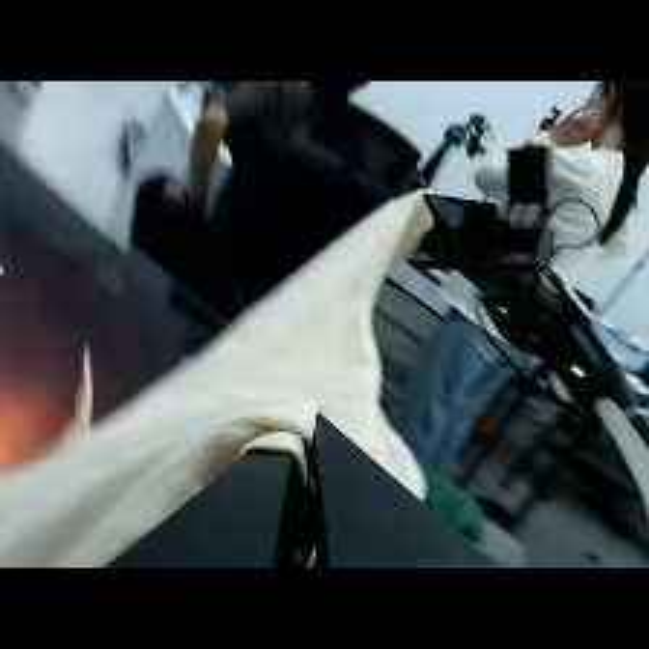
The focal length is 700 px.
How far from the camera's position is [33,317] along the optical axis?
3.409 ft

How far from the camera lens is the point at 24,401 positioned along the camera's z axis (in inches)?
34.84

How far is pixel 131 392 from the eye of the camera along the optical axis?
3.377 feet

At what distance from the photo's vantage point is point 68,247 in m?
1.264

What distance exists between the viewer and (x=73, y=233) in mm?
1321

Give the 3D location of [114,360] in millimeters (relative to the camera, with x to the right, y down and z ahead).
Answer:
(-290, 39, 1073)

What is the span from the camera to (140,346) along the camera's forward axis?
1.145 meters

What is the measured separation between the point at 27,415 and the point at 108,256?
1.717ft

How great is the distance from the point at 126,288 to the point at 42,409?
1.361ft

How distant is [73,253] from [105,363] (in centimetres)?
30.3

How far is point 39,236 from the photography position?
48.81 inches

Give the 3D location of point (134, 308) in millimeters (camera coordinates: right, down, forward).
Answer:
(-296, -48, 1231)

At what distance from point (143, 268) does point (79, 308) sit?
264mm

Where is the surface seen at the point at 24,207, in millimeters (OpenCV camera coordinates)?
(-514, -238, 1286)

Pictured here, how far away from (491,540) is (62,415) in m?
0.679

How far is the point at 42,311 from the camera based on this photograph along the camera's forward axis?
41.83 inches

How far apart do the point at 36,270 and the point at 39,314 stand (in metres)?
0.122

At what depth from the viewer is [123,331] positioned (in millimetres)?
1148
